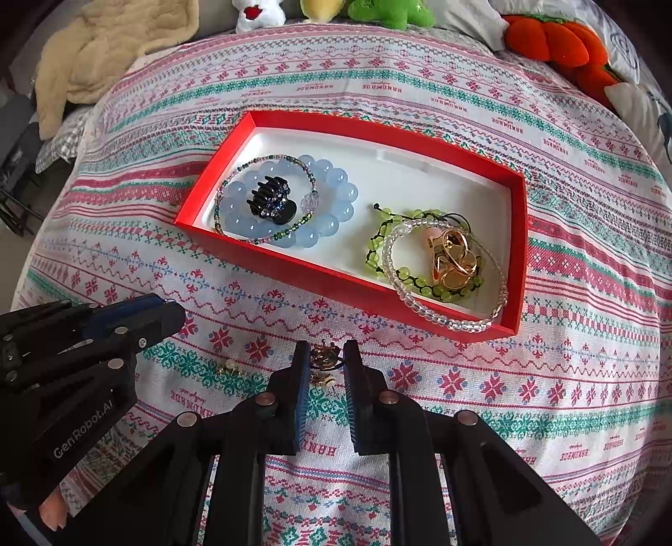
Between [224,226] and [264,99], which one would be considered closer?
[224,226]

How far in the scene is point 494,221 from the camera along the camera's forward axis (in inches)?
5.06

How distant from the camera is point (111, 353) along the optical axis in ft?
0.257

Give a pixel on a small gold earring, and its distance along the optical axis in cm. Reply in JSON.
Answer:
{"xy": [321, 379], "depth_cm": 14.5}

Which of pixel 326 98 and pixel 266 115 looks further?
pixel 326 98

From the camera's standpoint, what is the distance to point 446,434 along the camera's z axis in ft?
0.210

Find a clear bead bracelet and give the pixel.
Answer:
(435, 317)

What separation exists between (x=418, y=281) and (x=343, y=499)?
0.476ft

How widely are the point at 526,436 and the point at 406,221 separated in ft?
0.566

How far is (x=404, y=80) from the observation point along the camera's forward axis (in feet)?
0.714

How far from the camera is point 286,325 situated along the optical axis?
165 mm

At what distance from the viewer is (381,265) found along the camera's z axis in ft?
0.428

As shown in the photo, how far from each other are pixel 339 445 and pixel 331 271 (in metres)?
0.105

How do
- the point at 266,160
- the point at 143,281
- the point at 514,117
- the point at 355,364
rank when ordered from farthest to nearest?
the point at 514,117 > the point at 143,281 > the point at 266,160 > the point at 355,364

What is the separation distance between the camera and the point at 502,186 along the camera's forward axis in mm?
129

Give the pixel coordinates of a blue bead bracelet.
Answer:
[336, 198]

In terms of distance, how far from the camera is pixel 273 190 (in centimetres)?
13.4

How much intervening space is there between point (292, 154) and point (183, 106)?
0.901 feet

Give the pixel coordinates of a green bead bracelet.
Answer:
(374, 242)

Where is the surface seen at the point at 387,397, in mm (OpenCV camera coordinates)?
(19, 38, 78)

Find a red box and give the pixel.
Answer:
(294, 273)

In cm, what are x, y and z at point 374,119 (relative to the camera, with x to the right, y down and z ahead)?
(4.2, -15.2, 20.2)

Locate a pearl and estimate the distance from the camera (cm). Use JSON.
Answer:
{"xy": [229, 368], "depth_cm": 15.8}
